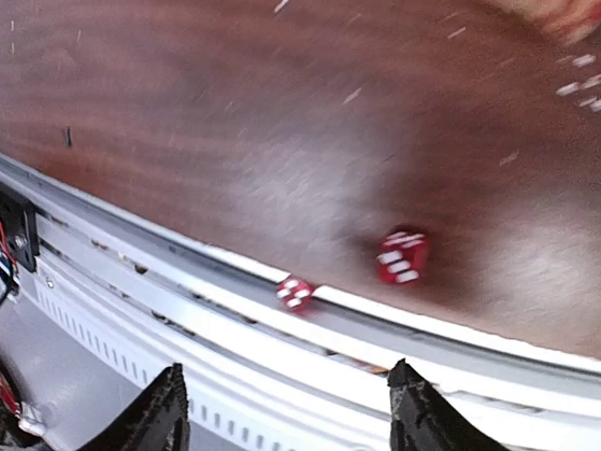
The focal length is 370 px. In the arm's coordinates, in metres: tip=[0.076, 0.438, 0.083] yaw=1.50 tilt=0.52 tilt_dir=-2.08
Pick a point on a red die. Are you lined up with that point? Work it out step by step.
Red die: at (401, 257)
Spot straight below the gripper: (359, 287)
Gap right in the image ≈ 0.018 m
Gap up in the image ≈ 0.022 m
Image right, in the arm's axes = (cos(yaw), sin(yaw)) = (cos(1.50), sin(1.50)) = (0.071, 0.997)
Image up, in the arm's axes = (-sin(yaw), cos(yaw)) = (-0.997, 0.071)
Move = gap right * image right + gap up * image up = 0.018 * (0.071, 0.997) + 0.022 * (-0.997, 0.071) = (-0.021, 0.020) m
Goal = tip + move = (0.076, 0.438) + (-0.021, 0.020) = (0.055, 0.458) m
Length of the move = sqrt((-0.021)^2 + 0.020^2) = 0.029 m
Lined up (within 0.02 m)? 0.029 >= 0.02, so no
